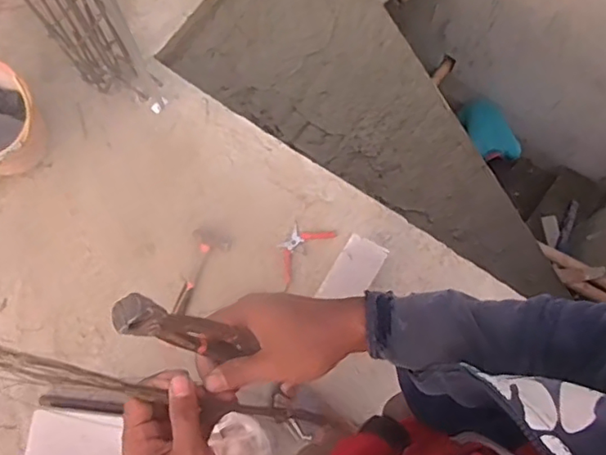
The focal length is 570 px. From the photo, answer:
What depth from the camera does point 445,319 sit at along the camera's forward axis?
0.47 meters

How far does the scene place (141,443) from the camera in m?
0.45

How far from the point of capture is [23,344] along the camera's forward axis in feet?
5.12

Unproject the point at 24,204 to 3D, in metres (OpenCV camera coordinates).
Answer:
(-0.824, -0.066, 1.697)

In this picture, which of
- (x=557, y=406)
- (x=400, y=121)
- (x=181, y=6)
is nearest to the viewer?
(x=557, y=406)

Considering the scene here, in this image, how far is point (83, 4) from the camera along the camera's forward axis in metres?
1.54

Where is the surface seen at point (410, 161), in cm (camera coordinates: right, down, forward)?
(50.0, -30.5, 268.9)

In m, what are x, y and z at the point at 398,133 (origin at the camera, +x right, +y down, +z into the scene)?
(0.431, -0.420, 2.604)

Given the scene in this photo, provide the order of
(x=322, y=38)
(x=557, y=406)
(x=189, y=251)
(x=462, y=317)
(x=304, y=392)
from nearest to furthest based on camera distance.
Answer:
(x=557, y=406)
(x=462, y=317)
(x=304, y=392)
(x=189, y=251)
(x=322, y=38)

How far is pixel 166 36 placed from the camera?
1861mm

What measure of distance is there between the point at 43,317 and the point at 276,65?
1.21 m

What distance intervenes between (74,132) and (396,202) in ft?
4.82

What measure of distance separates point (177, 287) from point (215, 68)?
81.6 cm

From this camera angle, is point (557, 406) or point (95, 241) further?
point (95, 241)

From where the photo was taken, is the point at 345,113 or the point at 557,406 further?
the point at 345,113

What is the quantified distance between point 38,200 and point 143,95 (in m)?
0.44

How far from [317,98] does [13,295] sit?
1.33 meters

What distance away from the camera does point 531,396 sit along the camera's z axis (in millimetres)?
325

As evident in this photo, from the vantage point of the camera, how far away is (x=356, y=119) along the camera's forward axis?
8.033ft

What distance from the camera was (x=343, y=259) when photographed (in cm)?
141.0

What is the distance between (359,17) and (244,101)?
23.39 inches

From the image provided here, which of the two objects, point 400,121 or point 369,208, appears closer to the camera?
point 369,208

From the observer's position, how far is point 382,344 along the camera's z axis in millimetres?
473
